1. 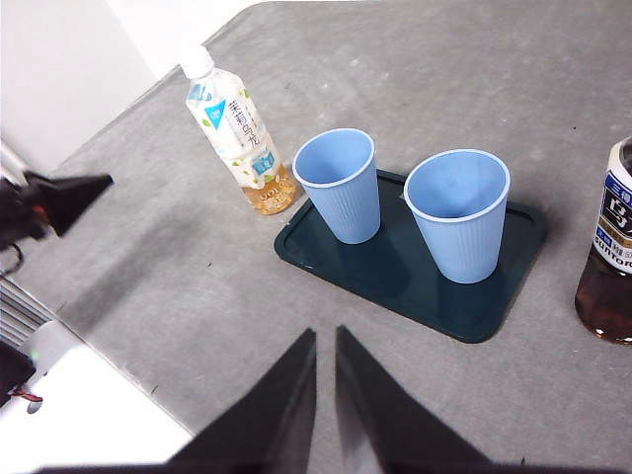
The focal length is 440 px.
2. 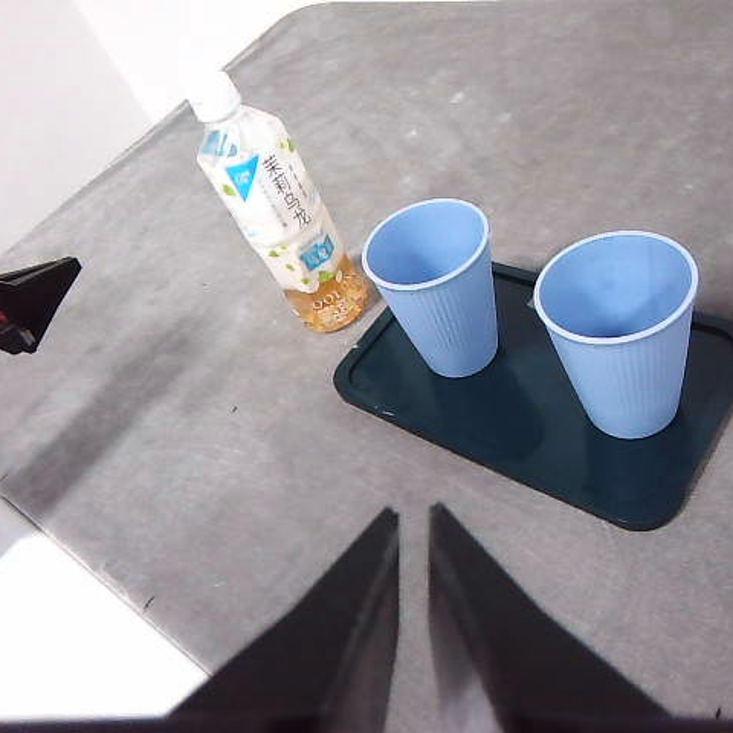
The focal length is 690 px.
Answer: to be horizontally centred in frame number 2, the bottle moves right.
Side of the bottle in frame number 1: left.
